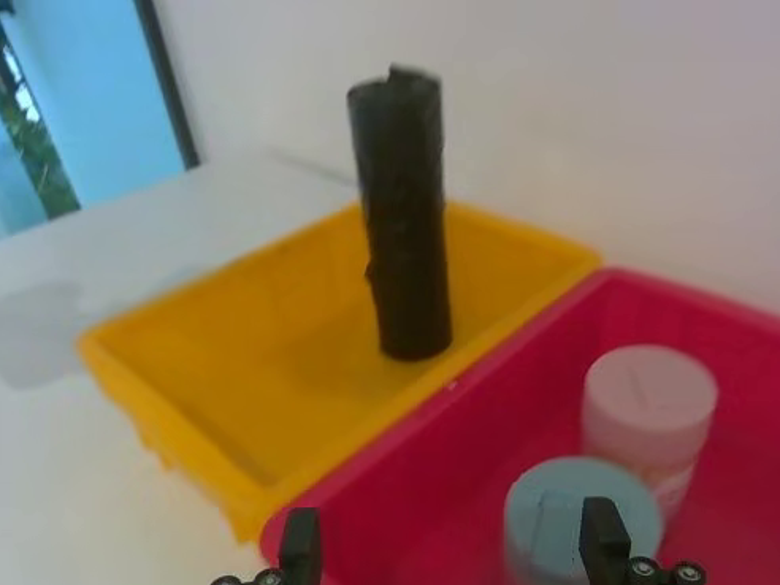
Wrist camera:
I'm curious how long the garbage bag is. Around 6.7 inches
Does the garbage bag measure less than 0.7 inches from side to side? Yes or no? No
How far does the camera sit from the garbage bag? Around 13.3 inches
How far is the pale pink jar from me, looking through this camera? Around 9.5 inches
